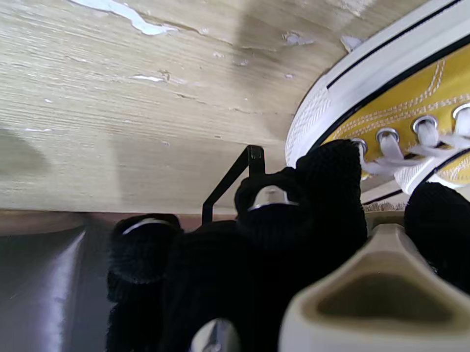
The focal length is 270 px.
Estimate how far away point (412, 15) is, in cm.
12.2
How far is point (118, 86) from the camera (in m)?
0.15
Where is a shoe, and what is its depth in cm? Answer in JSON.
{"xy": [464, 71], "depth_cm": 10.6}
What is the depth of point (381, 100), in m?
0.13
